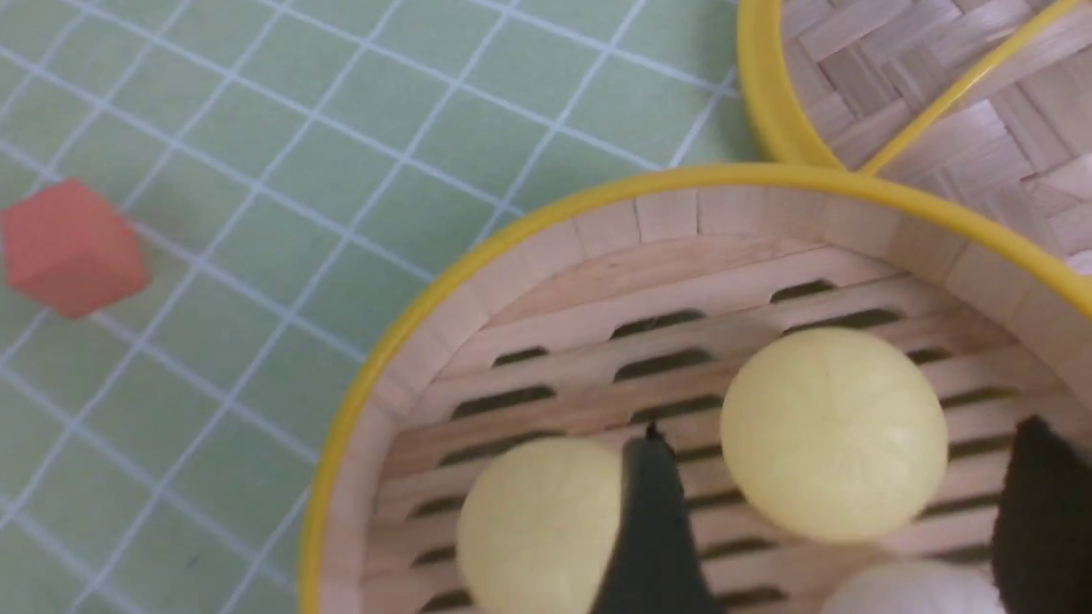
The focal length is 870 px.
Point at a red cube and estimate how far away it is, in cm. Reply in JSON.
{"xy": [69, 248], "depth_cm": 32.6}
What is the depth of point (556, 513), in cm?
21.9
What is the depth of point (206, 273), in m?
0.351
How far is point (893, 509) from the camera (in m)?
0.211
